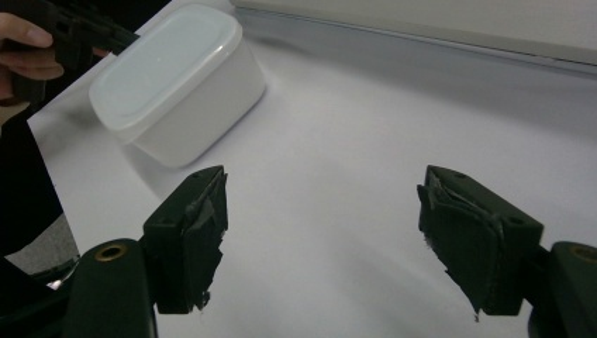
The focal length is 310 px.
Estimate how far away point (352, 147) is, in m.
0.207
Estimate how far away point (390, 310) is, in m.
0.148
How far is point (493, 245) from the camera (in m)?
0.067
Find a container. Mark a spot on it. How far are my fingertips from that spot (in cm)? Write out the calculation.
Where the fingertips would meet: at (322, 186), depth: about 11.2 cm
Container: at (180, 85), depth: about 20.6 cm
Forward = object depth - fingertip depth = 20.6 - 11.2 = 9.4 cm
Right of the fingertips: about -8.8 cm
Down from the fingertips: about -6.3 cm
Total distance = sqrt(forward^2 + right^2 + down^2) = sqrt(9.4^2 + (-8.8)^2 + (-6.3)^2) = 14.3 cm
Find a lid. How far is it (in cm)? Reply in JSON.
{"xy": [175, 55], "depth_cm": 22.9}
